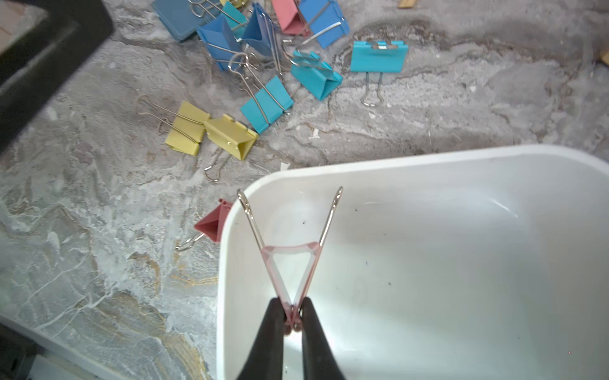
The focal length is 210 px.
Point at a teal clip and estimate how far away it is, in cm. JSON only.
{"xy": [314, 73], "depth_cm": 22.4}
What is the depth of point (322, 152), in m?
0.226
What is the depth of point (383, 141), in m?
0.215
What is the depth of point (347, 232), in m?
0.199
